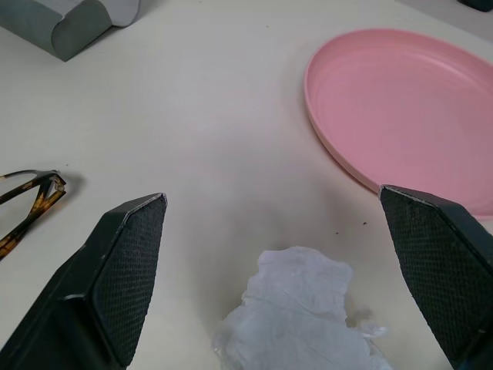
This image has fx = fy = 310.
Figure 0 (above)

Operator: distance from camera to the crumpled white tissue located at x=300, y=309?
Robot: Approximately 11.8 cm
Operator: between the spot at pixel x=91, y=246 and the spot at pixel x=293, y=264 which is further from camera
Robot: The spot at pixel x=293, y=264
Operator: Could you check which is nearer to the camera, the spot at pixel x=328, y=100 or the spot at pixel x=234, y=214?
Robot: The spot at pixel x=234, y=214
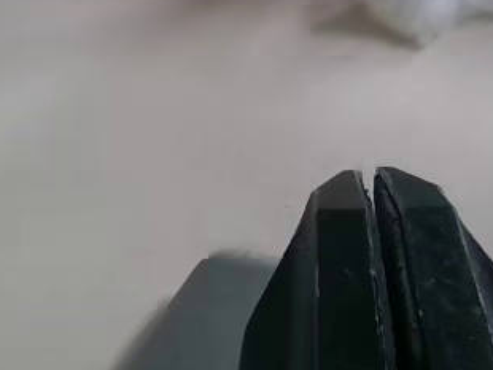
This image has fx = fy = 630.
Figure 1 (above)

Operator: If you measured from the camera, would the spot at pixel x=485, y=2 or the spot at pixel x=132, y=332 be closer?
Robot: The spot at pixel x=132, y=332
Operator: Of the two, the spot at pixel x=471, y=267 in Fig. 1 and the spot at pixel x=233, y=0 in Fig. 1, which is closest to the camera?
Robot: The spot at pixel x=471, y=267 in Fig. 1
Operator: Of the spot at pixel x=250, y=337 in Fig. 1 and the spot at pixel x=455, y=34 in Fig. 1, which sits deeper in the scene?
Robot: The spot at pixel x=455, y=34 in Fig. 1
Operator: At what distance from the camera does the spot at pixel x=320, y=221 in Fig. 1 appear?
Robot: Approximately 7.6 cm
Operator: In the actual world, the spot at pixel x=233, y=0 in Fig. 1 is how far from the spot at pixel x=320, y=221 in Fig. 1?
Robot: Approximately 30.1 cm
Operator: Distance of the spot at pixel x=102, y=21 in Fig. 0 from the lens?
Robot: Approximately 26.0 cm
